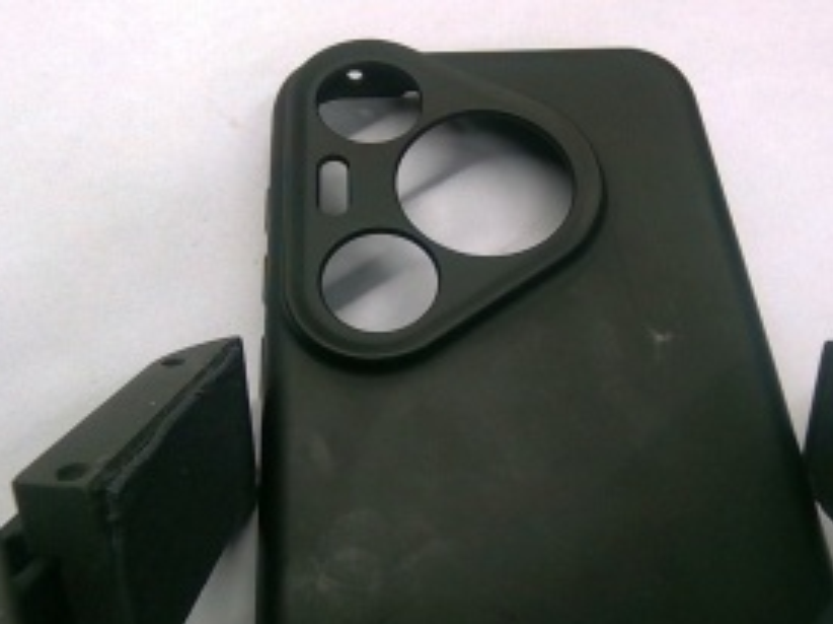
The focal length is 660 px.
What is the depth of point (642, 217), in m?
0.109
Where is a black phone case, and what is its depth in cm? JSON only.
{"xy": [545, 564], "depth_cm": 8.7}
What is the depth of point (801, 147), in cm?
13.0
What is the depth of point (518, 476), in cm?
9.2
